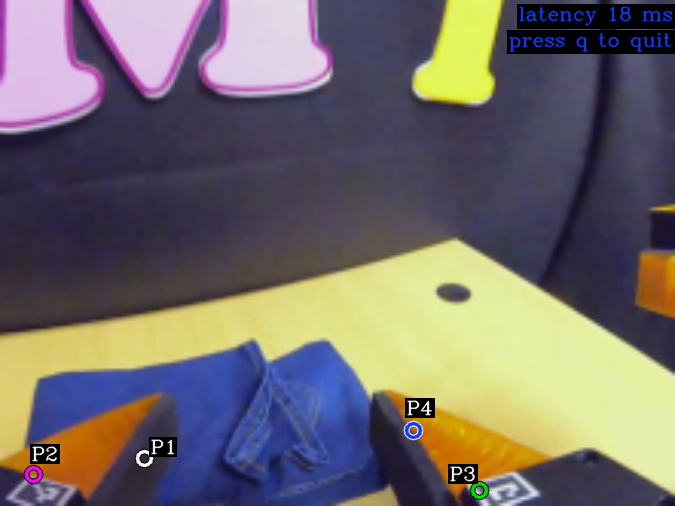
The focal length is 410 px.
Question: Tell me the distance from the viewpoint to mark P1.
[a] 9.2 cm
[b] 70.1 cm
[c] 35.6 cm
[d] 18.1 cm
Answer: [a] 9.2 cm

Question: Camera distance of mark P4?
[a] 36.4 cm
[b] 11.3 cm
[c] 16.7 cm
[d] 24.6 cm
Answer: [b] 11.3 cm

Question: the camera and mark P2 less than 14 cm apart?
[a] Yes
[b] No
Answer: [a] Yes

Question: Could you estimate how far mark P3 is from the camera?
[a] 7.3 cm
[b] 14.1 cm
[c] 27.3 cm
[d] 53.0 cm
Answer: [a] 7.3 cm

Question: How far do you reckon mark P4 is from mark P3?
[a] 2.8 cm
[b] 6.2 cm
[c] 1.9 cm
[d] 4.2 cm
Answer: [d] 4.2 cm

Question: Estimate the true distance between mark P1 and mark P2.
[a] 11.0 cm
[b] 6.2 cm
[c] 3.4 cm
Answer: [c] 3.4 cm

